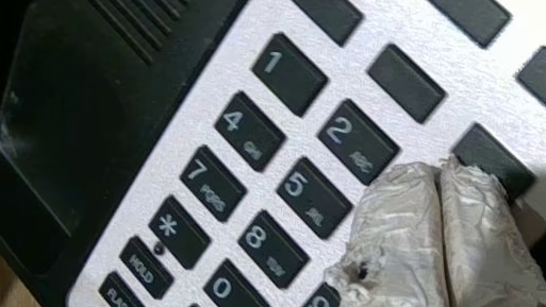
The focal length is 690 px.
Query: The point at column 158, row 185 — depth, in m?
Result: 0.158
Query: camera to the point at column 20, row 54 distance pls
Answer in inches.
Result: 7.7
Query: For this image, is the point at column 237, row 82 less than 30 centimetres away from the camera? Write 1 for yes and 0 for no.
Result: 1
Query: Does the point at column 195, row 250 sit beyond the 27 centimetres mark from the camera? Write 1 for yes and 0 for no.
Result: 0
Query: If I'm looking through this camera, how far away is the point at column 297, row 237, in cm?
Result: 13.9
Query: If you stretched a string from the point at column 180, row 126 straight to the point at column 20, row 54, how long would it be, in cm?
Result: 6.6
